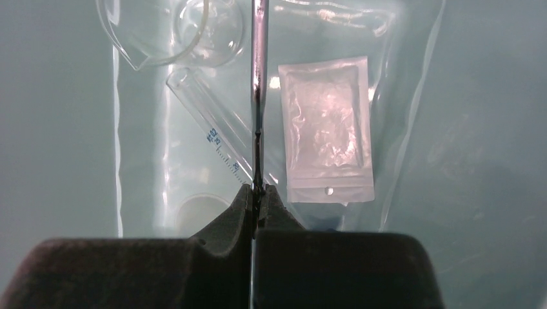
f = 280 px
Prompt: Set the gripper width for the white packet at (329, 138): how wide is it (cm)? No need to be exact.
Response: It measures about 6 cm.

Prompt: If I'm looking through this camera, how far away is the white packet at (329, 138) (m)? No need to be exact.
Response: 0.20 m from the camera.

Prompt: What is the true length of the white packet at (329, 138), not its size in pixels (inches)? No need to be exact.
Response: close to 4 in

